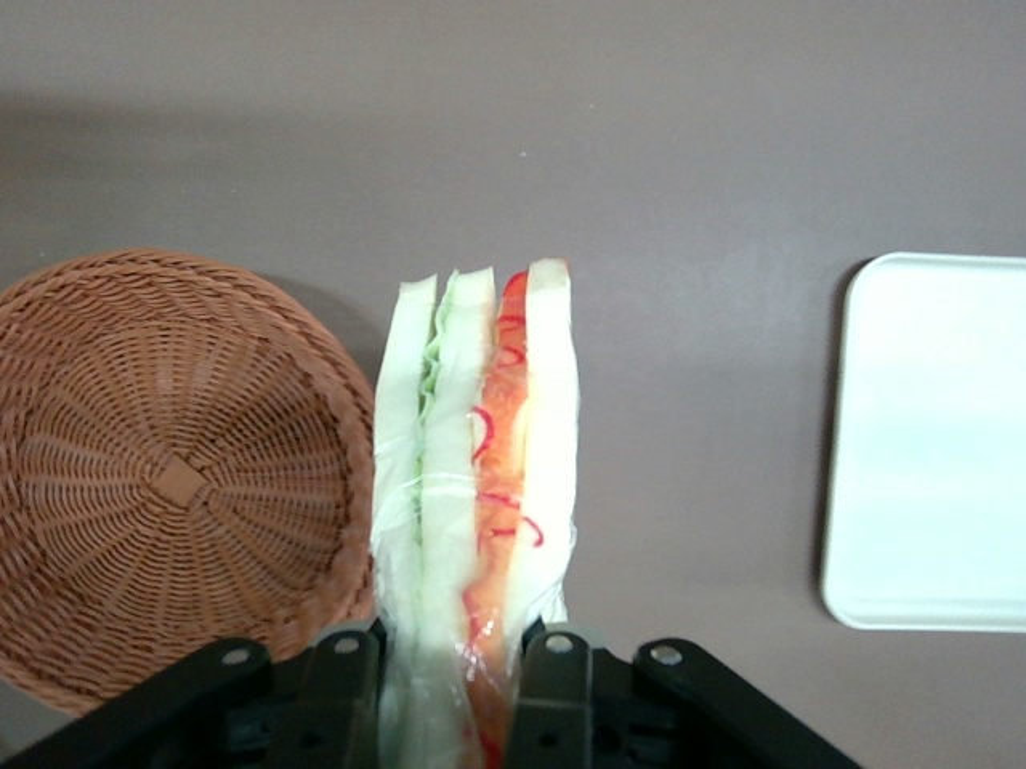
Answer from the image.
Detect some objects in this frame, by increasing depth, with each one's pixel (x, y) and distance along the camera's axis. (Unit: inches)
brown wicker basket: [186, 450], 16.1 in
white plastic tray: [927, 510], 17.5 in

